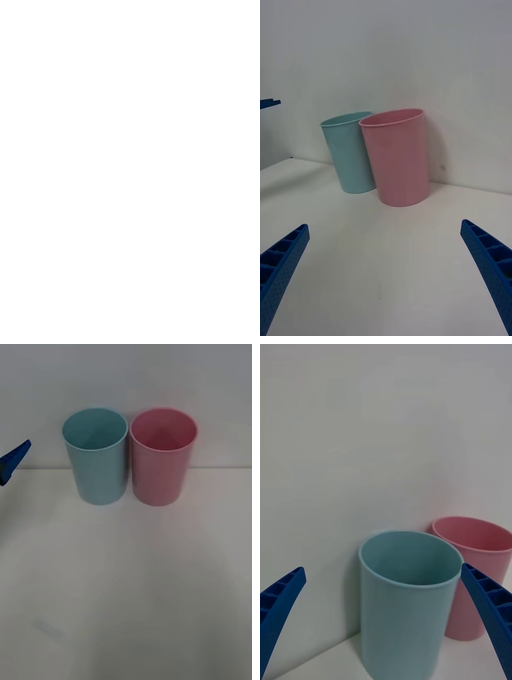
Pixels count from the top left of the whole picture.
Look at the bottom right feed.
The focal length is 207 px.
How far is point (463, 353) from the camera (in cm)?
37.9
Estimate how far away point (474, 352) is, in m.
0.390
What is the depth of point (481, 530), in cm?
48.6
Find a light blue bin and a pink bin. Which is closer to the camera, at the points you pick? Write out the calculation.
Light blue bin: pixel (401, 627), depth ≈ 29.2 cm
Pink bin: pixel (480, 554), depth ≈ 35.1 cm
Depths: 29.2 < 35.1
Closer to the camera: light blue bin
